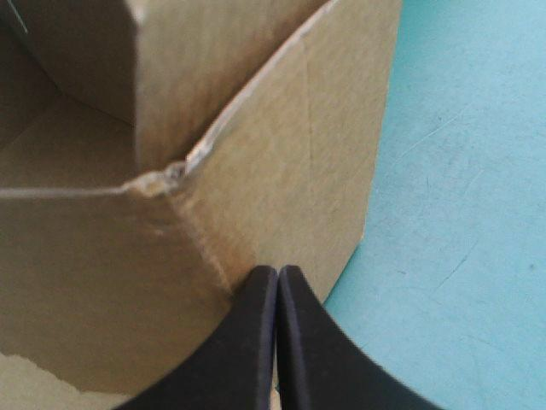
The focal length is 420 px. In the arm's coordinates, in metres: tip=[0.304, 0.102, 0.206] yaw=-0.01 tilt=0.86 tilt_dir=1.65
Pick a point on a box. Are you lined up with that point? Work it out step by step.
Box: pixel (320, 154)
Going straight down, the gripper lands at: (293, 352)
Gap right in the picture: about 0.015 m
Gap up in the picture: about 0.047 m
Picture right, in the arm's axes = (cos(yaw), sin(yaw)) = (cos(-0.01), sin(-0.01)) = (1.000, -0.010)
Picture up, in the arm's axes = (-sin(yaw), cos(yaw)) = (0.010, 1.000)
Move = gap right * picture right + gap up * picture up = 0.015 * (1.000, -0.010) + 0.047 * (0.010, 1.000) = (0.015, 0.047) m
Target = tip + move = (0.304, 0.102) + (0.015, 0.047) = (0.319, 0.149) m
Distance to move = sqrt(0.015^2 + 0.047^2) = 0.049 m
Lined up (within 0.02 m)? 0.049 >= 0.02, so no
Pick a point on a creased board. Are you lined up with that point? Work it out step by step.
Creased board: pixel (281, 127)
Going straight down, the gripper lands at: (293, 352)
Gap right in the picture: about 0.004 m
Gap up in the picture: about 0.036 m
Picture right, in the arm's axes = (cos(yaw), sin(yaw)) = (cos(-0.01), sin(-0.01)) = (1.000, -0.010)
Picture up, in the arm's axes = (-sin(yaw), cos(yaw)) = (0.010, 1.000)
Move = gap right * picture right + gap up * picture up = 0.004 * (1.000, -0.010) + 0.036 * (0.010, 1.000) = (0.004, 0.036) m
Target = tip + move = (0.304, 0.102) + (0.004, 0.036) = (0.308, 0.138) m
Distance to move = sqrt(0.004^2 + 0.036^2) = 0.036 m
Lined up (within 0.02 m)? 0.036 >= 0.02, so no
